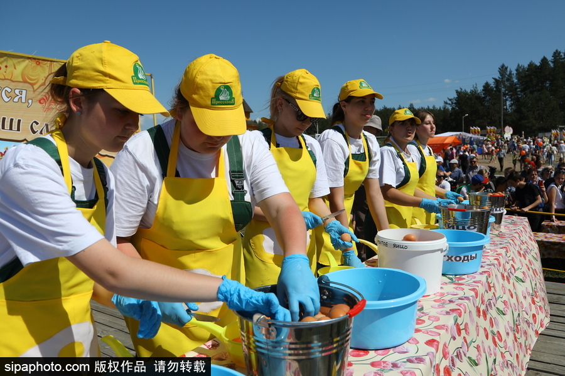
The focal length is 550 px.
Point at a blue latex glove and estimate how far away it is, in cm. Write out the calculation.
Pixel: (251, 300)
Edges: (218, 288), (290, 315)
Span in the image = √((290 - 218)² + (315 - 288)²) = 77 px
True span ≈ 17.3 cm
Distance from the camera = focal length · true span / span in the image = 550 · 17.3 / 77 = 123.6 cm
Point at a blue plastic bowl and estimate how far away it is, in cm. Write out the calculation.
Pixel: (382, 305)
Edges: (376, 267), (390, 346)
Span in the image = √((390 - 376)² + (346 - 267)²) = 80 px
True span ≈ 22.1 cm
Distance from the camera = focal length · true span / span in the image = 550 · 22.1 / 80 = 151.9 cm
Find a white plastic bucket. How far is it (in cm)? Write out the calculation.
Pixel: (414, 254)
Edges: (376, 236), (441, 267)
Span in the image = √((441 - 376)² + (267 - 236)²) = 72 px
True span ≈ 24.9 cm
Distance from the camera = focal length · true span / span in the image = 550 · 24.9 / 72 = 190.2 cm
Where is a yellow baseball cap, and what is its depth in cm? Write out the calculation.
Pixel: (112, 76)
Edges: (70, 56), (168, 113)
Span in the image = √((168 - 70)² + (113 - 56)²) = 113 px
True span ≈ 28.4 cm
Distance from the camera = focal length · true span / span in the image = 550 · 28.4 / 113 = 138.2 cm
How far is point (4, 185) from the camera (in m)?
1.236
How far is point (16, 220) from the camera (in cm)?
125.1
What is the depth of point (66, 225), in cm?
121.5
